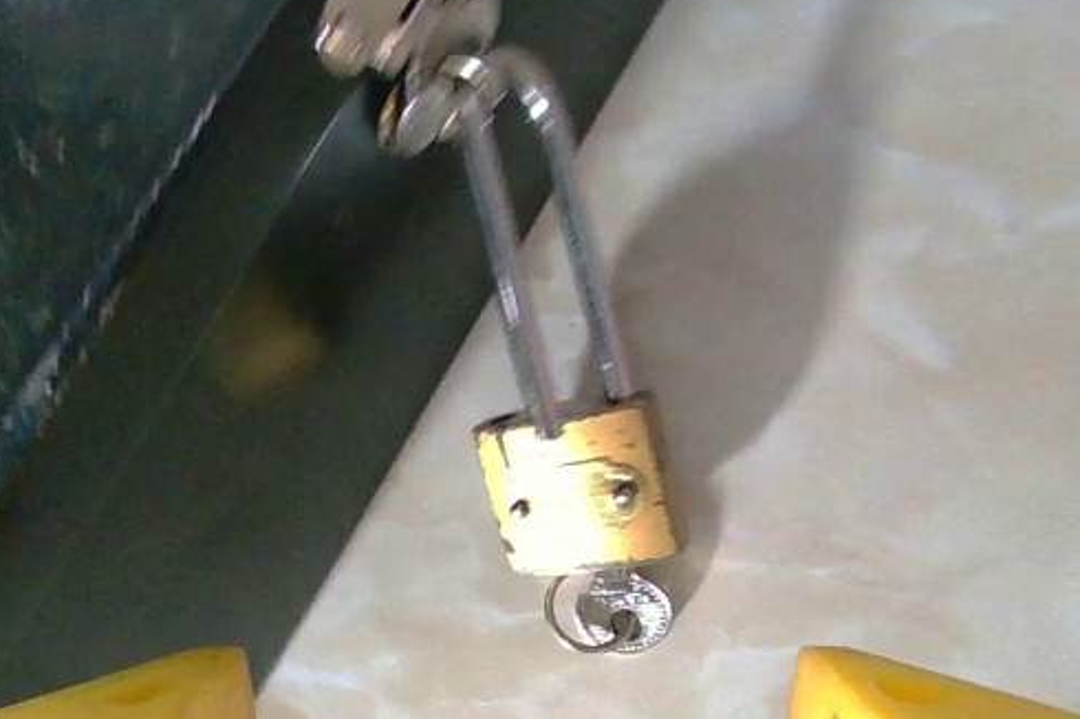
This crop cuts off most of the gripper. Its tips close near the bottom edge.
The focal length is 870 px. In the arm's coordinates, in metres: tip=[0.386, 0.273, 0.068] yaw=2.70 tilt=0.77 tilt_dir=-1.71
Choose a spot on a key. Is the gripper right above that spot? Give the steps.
Key: pixel (609, 612)
Spot straight below the gripper: (612, 663)
Error right in the picture ≈ 0.001 m
Error up in the picture ≈ 0.008 m
Picture right, in the arm's axes = (cos(yaw), sin(yaw)) = (cos(2.70), sin(2.70)) = (-0.904, 0.427)
Picture up, in the arm's axes = (-sin(yaw), cos(yaw)) = (-0.427, -0.904)
Move = error right × picture right + error up × picture up = 0.001 × (-0.904, 0.427) + 0.008 × (-0.427, -0.904) = (-0.004, -0.007) m
Target = tip + move = (0.386, 0.273) + (-0.004, -0.007) = (0.382, 0.266) m
Length of the move = √((-0.004)² + (-0.007)²) = 0.008 m
Lined up (within 0.02 m)? 0.008 < 0.02, so yes
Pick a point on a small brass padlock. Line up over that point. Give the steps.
Small brass padlock: pixel (578, 488)
Spot straight below the gripper: (612, 663)
Error right in the picture ≈ -0.001 m
Error up in the picture ≈ 0.027 m
Picture right, in the arm's axes = (cos(yaw), sin(yaw)) = (cos(2.70), sin(2.70)) = (-0.904, 0.427)
Picture up, in the arm's axes = (-sin(yaw), cos(yaw)) = (-0.427, -0.904)
Move = error right × picture right + error up × picture up = -0.001 × (-0.904, 0.427) + 0.027 × (-0.427, -0.904) = (-0.011, -0.025) m
Target = tip + move = (0.386, 0.273) + (-0.011, -0.025) = (0.375, 0.248) m
Length of the move = √((-0.011)² + (-0.025)²) = 0.027 m
Lined up to begin with (within 0.02 m)? 0.027 ≥ 0.02, so no
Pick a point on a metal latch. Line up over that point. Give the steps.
Metal latch: pixel (402, 14)
Spot straight below the gripper: (612, 663)
Error right in the picture ≈ -0.008 m
Error up in the picture ≈ 0.073 m
Picture right, in the arm's axes = (cos(yaw), sin(yaw)) = (cos(2.70), sin(2.70)) = (-0.904, 0.427)
Picture up, in the arm's axes = (-sin(yaw), cos(yaw)) = (-0.427, -0.904)
Move = error right × picture right + error up × picture up = -0.008 × (-0.904, 0.427) + 0.073 × (-0.427, -0.904) = (-0.024, -0.069) m
Target = tip + move = (0.386, 0.273) + (-0.024, -0.069) = (0.362, 0.204) m
Length of the move = √((-0.024)² + (-0.069)²) = 0.073 m
Lined up to begin with (within 0.02 m)? 0.073 ≥ 0.02, so no
